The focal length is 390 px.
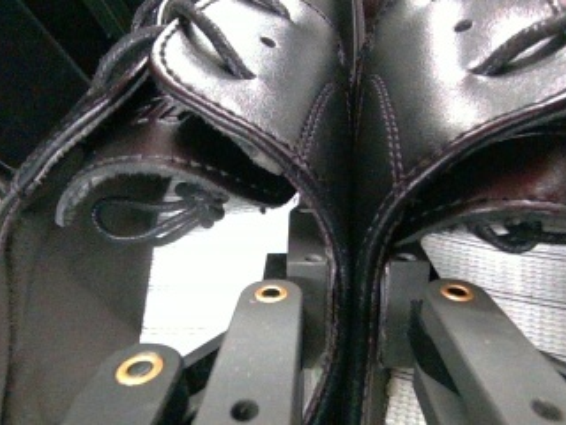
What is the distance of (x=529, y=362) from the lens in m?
0.05

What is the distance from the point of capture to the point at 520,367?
0.171 feet

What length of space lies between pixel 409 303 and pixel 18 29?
1427 millimetres

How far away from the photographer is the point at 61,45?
4.207ft

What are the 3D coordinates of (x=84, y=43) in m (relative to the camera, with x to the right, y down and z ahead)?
(-0.684, -0.584, 1.372)

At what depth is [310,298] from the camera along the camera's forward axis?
3.17 inches

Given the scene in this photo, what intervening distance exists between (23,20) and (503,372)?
1473mm

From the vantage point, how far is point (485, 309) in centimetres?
6.6

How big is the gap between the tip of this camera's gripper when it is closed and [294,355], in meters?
0.06

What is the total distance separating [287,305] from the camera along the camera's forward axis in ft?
0.23

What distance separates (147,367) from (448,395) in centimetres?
4.9

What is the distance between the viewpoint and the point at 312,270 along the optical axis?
0.08m

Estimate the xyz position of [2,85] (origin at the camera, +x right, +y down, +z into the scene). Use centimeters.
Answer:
(-76.4, -34.7, 110.3)

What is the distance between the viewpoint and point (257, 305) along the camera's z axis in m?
0.07

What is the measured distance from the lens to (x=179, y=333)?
24.5 cm

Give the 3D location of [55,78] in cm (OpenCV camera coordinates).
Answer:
(-71.7, -42.4, 126.5)
